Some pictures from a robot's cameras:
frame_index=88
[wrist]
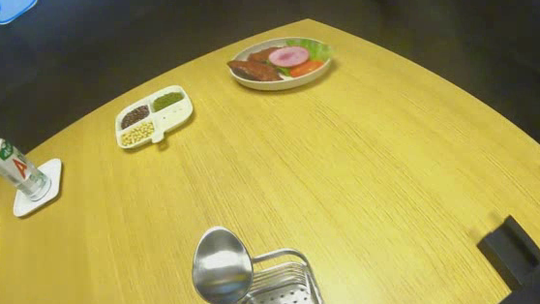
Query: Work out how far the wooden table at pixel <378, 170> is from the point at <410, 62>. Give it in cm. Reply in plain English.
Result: Approximately 34.0 centimeters.
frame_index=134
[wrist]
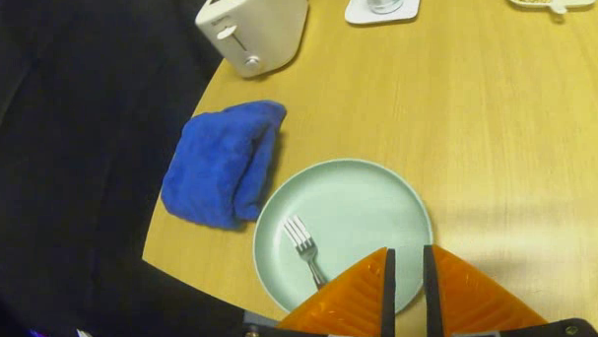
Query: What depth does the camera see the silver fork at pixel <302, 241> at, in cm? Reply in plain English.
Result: The silver fork at pixel <302, 241> sits about 36.1 centimeters away.
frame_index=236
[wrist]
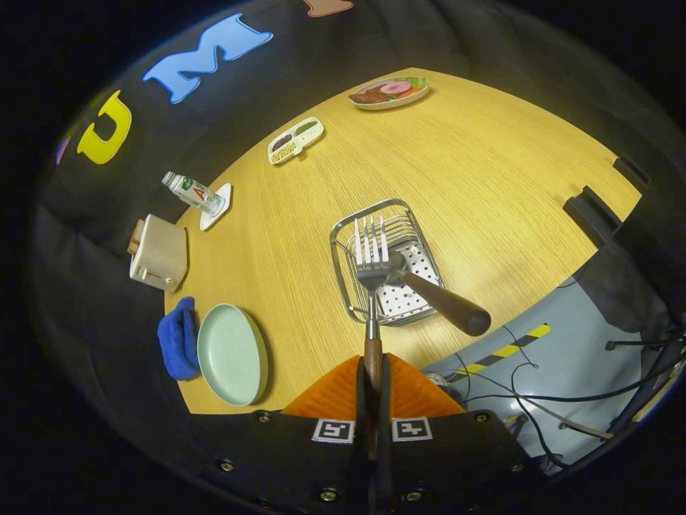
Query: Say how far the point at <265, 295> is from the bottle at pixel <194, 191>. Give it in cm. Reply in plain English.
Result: Roughly 41.9 centimeters.
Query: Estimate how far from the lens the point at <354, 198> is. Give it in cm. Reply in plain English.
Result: I'd say 34.9 centimeters.
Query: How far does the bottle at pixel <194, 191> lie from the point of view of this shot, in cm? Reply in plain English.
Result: The depth is 51.4 centimeters.
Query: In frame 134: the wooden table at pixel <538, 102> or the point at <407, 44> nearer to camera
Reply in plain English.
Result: The wooden table at pixel <538, 102> is in front.
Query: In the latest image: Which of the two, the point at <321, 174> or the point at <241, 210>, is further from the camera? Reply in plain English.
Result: The point at <241, 210> sits farther back.
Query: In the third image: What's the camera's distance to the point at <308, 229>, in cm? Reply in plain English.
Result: Somewhere near 37.2 centimeters.
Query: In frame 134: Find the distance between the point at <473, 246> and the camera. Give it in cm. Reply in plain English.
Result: It's 26.6 centimeters away.
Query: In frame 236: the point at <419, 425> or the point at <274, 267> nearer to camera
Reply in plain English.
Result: the point at <419, 425>
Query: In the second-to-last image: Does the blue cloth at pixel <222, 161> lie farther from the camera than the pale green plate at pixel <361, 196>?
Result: Yes.
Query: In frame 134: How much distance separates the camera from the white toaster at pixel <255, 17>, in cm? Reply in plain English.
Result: Looks like 45.0 centimeters.
